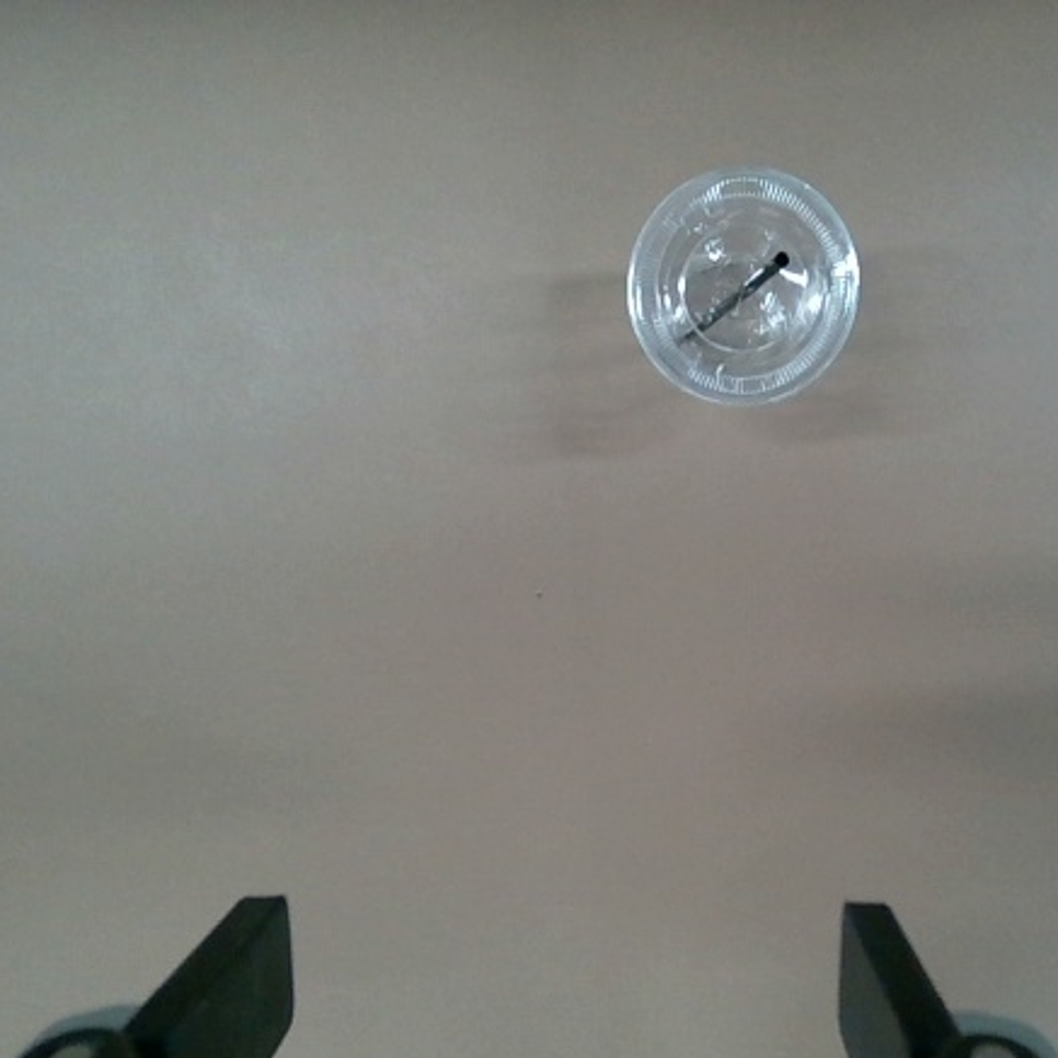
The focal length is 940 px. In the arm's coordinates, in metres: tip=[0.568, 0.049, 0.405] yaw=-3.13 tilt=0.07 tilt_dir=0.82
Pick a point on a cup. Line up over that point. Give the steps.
Cup: pixel (744, 284)
Going straight down, the gripper lands at: (643, 573)
Error right in the image ≈ 0.050 m
Error up in the image ≈ 0.146 m
Image right, in the arm's axes = (cos(yaw), sin(yaw)) = (cos(-3.13), sin(-3.13)) = (-1.000, -0.012)
Image up, in the arm's axes = (-sin(yaw), cos(yaw)) = (0.012, -1.000)
Move = error right * image right + error up * image up = 0.050 * (-1.000, -0.012) + 0.146 * (0.012, -1.000) = (-0.048, -0.147) m
New position = tip + move = (0.568, 0.049) + (-0.048, -0.147) = (0.520, -0.098) m
Length of the move = sqrt((-0.048)^2 + (-0.147)^2) = 0.155 m
Lined up already (within 0.02 m)? 0.155 >= 0.02, so no
